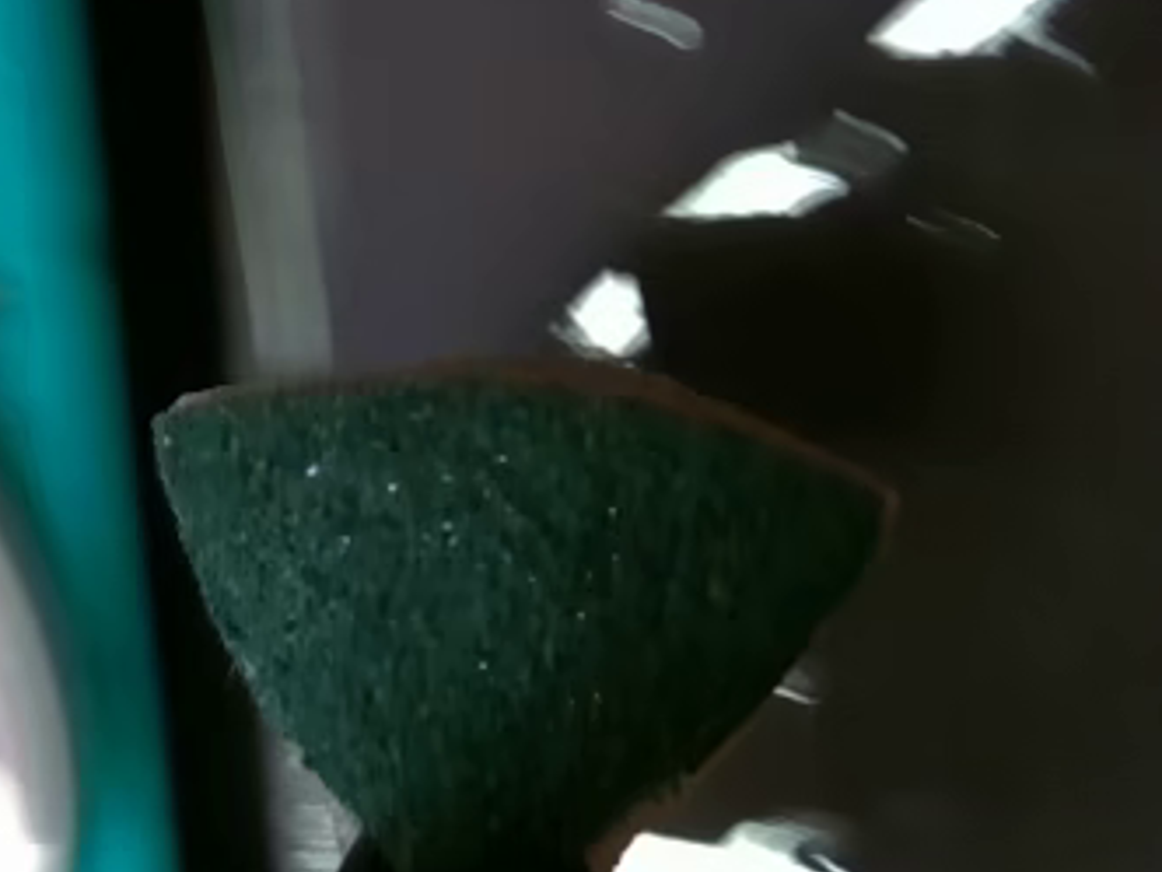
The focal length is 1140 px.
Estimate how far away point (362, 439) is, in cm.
8.3
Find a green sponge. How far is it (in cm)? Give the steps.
Pixel: (530, 558)
Edge pixels: (232, 651), (842, 593)
Span in the image = sqrt((842 - 232)**2 + (651 - 593)**2) = 613 px
True span ~ 4.5 cm
Depth = focal length * true span / span in the image = 1140 * 4.5 / 613 = 8.4 cm
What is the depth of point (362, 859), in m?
0.082
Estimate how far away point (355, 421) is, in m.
0.084
